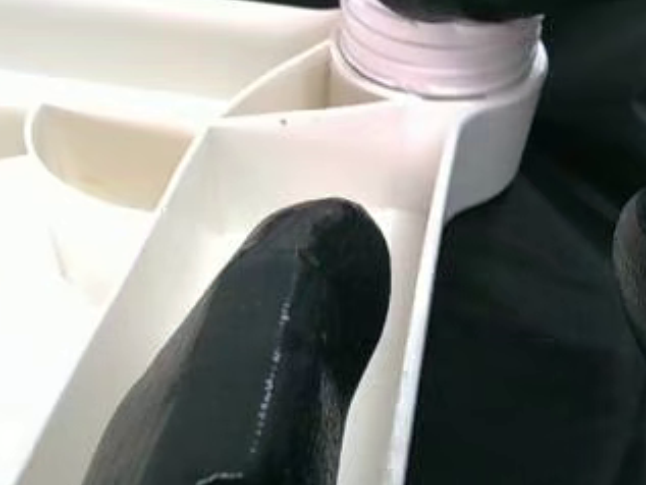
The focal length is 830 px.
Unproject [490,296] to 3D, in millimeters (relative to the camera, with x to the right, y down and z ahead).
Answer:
(38, 12, 187)

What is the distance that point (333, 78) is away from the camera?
0.662ft

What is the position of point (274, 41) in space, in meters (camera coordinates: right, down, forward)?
(-0.013, -0.054, 0.224)

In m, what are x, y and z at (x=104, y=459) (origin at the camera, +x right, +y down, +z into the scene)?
(-0.016, 0.016, 0.066)

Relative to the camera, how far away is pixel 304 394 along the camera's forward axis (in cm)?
6.7

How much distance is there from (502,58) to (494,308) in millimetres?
57

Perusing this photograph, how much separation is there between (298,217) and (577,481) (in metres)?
0.093

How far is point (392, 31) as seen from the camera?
182 millimetres

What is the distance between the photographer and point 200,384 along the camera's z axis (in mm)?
65

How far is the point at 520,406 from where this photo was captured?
165mm

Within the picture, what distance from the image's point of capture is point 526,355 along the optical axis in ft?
0.571

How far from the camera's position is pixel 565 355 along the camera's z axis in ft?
0.571

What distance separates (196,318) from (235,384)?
0.039ft

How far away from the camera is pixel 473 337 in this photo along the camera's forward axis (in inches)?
6.99

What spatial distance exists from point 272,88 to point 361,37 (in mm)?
26

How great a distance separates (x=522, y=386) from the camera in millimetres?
168
